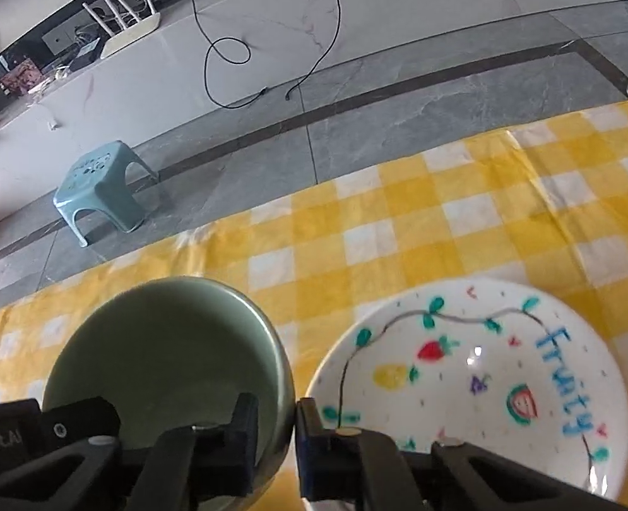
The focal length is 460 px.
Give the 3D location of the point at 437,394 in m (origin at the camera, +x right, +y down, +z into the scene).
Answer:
(0.053, 0.058, 0.191)

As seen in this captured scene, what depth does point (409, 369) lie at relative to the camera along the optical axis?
20.4 cm

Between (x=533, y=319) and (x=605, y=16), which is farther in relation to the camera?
(x=605, y=16)

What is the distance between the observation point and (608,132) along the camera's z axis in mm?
257

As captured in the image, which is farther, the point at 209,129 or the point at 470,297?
the point at 209,129

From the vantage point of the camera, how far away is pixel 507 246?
0.232m

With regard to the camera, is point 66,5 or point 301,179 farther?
point 66,5

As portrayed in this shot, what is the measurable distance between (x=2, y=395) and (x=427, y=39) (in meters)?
1.234

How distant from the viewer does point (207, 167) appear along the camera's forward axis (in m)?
1.106

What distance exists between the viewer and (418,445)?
0.179 metres

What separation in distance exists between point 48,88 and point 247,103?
59.8cm

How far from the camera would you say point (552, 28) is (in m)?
1.038

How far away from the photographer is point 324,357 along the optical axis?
0.748 ft

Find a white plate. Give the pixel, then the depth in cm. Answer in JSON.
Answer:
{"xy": [474, 376], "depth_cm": 19.0}

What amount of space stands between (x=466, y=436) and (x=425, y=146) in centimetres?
79.0

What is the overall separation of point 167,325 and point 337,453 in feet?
0.293

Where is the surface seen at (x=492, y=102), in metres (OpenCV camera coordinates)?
(0.378, -0.325, 0.915)

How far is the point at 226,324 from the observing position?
0.502ft
